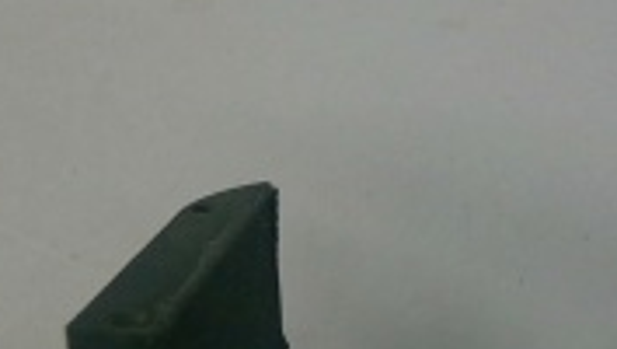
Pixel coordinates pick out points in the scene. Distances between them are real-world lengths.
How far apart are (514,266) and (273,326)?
0.054 meters

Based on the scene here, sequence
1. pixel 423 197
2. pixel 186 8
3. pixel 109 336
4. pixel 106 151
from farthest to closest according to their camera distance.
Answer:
1. pixel 186 8
2. pixel 106 151
3. pixel 423 197
4. pixel 109 336

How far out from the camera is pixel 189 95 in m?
0.172

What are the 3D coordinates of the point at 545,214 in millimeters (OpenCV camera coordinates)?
(44, 8, 137)

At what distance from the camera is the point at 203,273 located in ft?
0.259

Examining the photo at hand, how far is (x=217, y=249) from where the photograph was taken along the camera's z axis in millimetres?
83

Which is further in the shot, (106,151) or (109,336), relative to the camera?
(106,151)

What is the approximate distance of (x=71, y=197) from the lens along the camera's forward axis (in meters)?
0.162

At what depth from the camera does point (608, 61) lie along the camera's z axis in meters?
0.155

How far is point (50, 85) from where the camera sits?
0.182 meters

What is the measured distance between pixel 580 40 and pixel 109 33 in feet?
0.355

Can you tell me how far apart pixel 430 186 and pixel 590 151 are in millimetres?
33

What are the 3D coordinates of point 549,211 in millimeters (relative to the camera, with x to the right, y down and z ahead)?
(45, 7, 137)

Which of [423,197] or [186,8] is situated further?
[186,8]

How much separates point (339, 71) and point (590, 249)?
67 mm

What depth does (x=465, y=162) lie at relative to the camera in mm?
148

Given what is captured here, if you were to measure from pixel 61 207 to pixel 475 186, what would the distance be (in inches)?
3.21

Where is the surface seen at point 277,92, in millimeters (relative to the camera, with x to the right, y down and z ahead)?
(-6, -18, 167)

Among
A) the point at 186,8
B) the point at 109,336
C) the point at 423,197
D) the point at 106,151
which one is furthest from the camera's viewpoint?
the point at 186,8

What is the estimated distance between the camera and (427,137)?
0.153 meters

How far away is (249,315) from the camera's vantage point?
89mm
